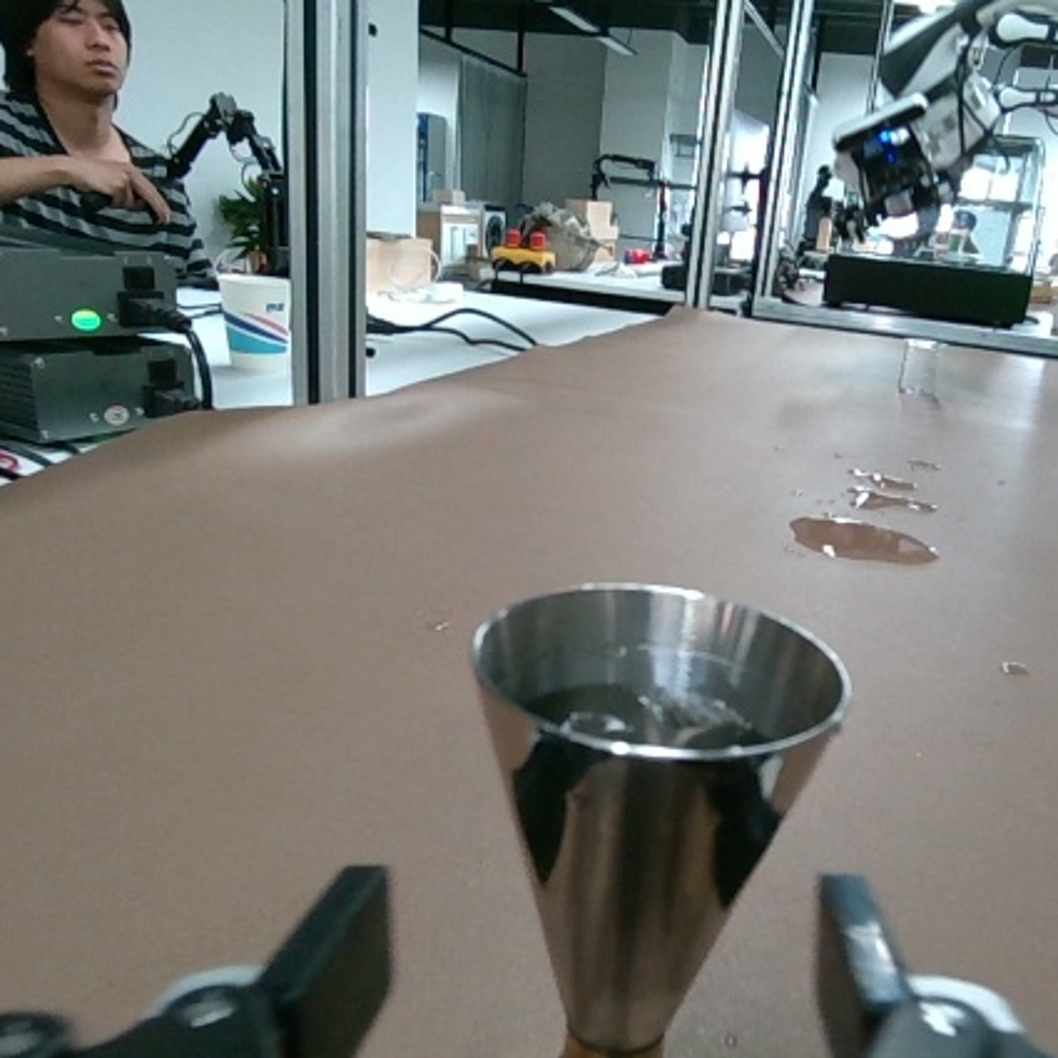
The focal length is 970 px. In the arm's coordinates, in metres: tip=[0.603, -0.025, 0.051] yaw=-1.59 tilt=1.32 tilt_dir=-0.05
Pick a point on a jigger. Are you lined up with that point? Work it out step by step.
Jigger: at (663, 718)
Spot straight below the gripper: below the image
Gap right in the image ≈ 0.006 m
Gap up in the image ≈ -0.015 m (measured parallel to the ground, though from here the point appears above the landing spot)
Image right, in the arm's axes = (cos(yaw), sin(yaw)) = (cos(-1.59), sin(-1.59)) = (-0.019, -1.000)
Image up, in the arm's axes = (-sin(yaw), cos(yaw)) = (1.000, -0.019)
Move = gap right × image right + gap up × image up = 0.006 × (-0.019, -1.000) + (-0.015) × (1.000, -0.019) = (-0.015, -0.006) m
Goal = tip + move = (0.603, -0.025) + (-0.015, -0.006) = (0.588, -0.031) m
Distance to move = √((-0.015)² + (-0.006)²) = 0.016 m
Lined up (within 0.02 m)? 0.016 < 0.02, so yes
